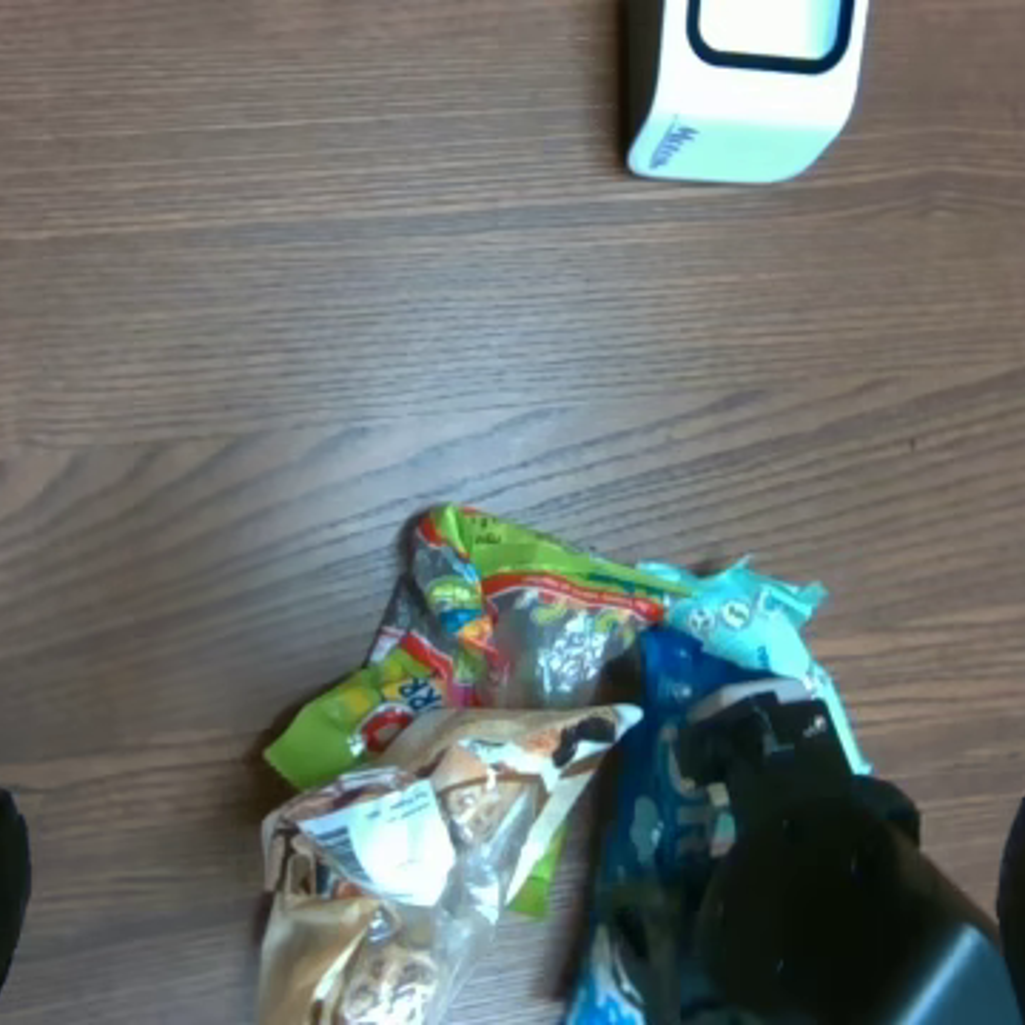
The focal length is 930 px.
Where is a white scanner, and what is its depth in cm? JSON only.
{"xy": [741, 66], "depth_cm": 37.8}
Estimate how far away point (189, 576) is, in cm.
38.9
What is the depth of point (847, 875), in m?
0.217
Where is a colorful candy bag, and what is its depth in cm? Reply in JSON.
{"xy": [400, 849], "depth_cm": 31.3}
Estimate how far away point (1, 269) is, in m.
0.381
